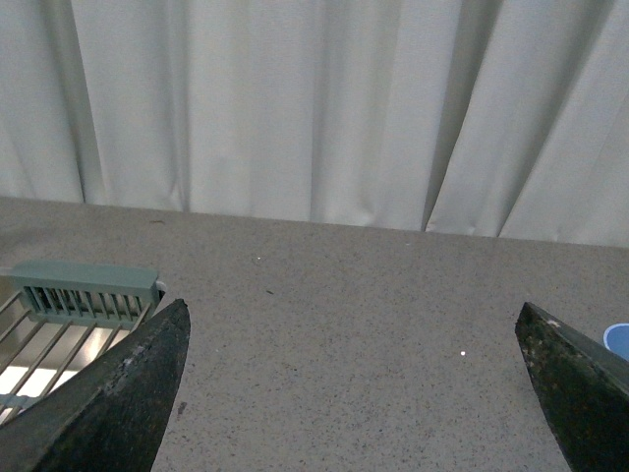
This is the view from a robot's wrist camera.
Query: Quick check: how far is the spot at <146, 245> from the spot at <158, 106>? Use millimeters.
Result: Close to 209mm.
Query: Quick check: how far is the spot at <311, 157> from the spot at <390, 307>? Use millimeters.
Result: Close to 253mm.
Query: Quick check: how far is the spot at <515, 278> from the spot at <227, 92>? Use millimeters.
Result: Close to 495mm.
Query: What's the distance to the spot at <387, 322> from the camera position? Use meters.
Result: Close to 0.479m.
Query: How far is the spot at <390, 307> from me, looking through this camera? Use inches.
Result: I'd estimate 19.7in.
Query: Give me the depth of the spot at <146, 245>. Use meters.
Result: It's 0.584m away.
